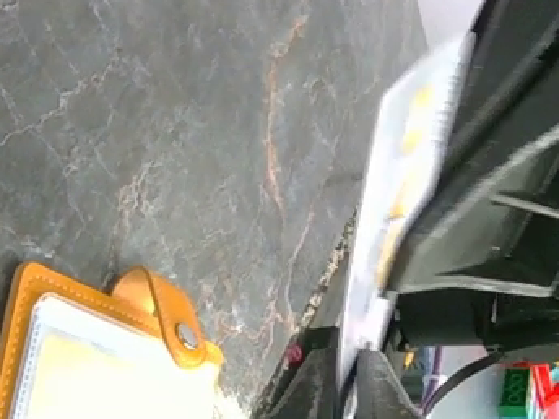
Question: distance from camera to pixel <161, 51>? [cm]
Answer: 28.9

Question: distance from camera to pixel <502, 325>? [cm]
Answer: 41.1

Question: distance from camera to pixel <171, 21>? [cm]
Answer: 29.7

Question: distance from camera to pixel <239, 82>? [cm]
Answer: 33.9

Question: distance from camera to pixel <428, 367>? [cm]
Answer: 54.1

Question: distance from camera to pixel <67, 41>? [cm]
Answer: 24.4

